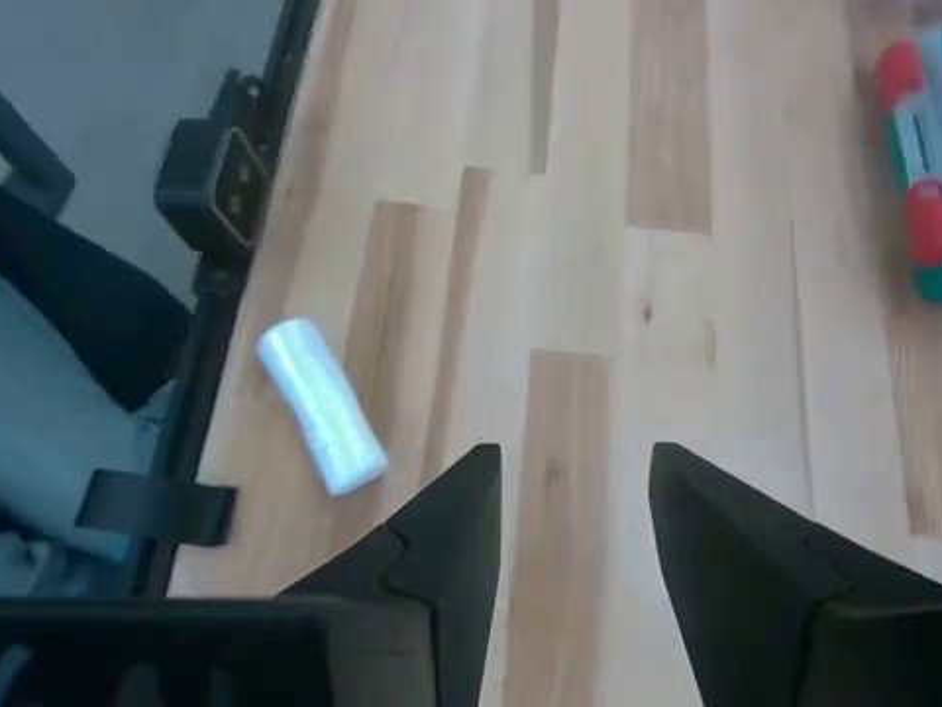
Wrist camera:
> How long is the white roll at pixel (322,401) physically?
About 8.0 centimeters
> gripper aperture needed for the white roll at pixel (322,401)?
About 2.7 centimeters
